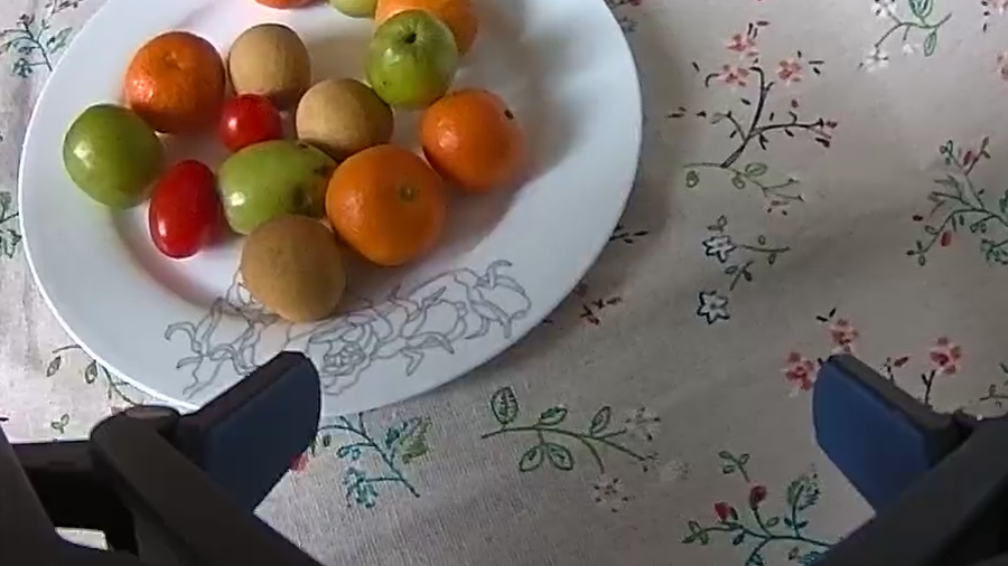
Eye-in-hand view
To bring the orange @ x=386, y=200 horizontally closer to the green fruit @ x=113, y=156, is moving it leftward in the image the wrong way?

no

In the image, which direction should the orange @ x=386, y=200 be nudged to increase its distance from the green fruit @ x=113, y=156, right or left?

right

